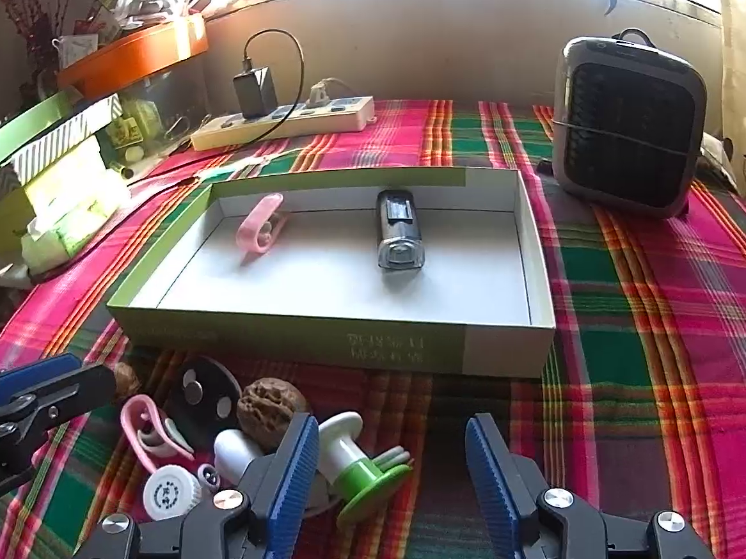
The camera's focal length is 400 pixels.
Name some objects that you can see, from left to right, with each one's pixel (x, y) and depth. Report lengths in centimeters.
1. orange plastic basin: [113, 68]; 39.0 cm
2. pink clip: [141, 424]; 16.6 cm
3. white bottle cap: [171, 490]; 13.2 cm
4. black power adapter: [256, 94]; 42.5 cm
5. pink clip: [261, 227]; 25.1 cm
6. brown walnut: [266, 408]; 14.7 cm
7. white power strip: [353, 114]; 40.9 cm
8. green and white box: [480, 303]; 20.9 cm

